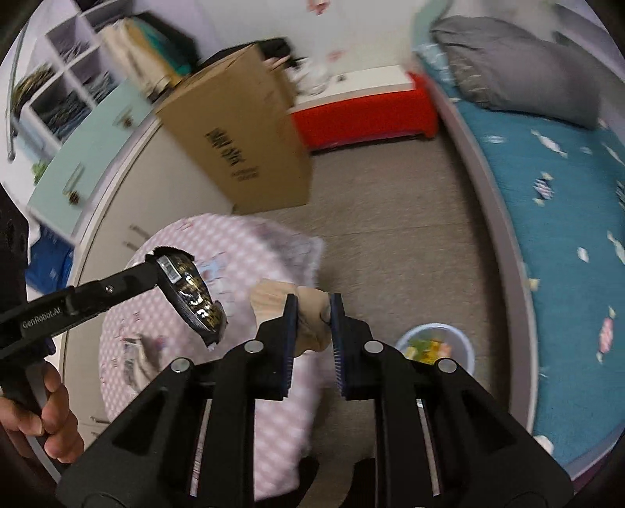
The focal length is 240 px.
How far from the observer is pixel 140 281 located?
0.421ft

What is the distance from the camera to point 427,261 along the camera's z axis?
37.43 inches

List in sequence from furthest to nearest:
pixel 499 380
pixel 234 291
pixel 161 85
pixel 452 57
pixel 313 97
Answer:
pixel 313 97 → pixel 161 85 → pixel 452 57 → pixel 499 380 → pixel 234 291

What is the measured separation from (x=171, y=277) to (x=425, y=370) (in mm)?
163

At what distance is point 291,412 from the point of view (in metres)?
0.22

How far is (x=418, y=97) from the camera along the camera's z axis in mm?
1006

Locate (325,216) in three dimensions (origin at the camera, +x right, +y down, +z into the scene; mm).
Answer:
(57, -126, 1235)

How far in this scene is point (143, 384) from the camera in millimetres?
264

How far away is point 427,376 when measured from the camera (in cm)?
6.4

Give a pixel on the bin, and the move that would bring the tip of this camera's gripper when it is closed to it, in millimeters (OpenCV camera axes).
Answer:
(436, 346), offset (418, 328, 570)

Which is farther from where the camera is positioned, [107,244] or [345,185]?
[345,185]

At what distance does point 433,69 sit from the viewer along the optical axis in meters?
0.93

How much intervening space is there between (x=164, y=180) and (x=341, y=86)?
1035mm

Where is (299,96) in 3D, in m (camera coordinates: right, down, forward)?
(-0.084, -0.824, 1.206)

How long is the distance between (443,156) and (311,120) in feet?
2.54

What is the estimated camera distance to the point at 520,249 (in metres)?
0.46

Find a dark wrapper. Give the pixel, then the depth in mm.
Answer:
(191,301), 157 mm

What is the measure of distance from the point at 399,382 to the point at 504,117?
1.10m

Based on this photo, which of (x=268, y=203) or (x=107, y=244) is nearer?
(x=107, y=244)
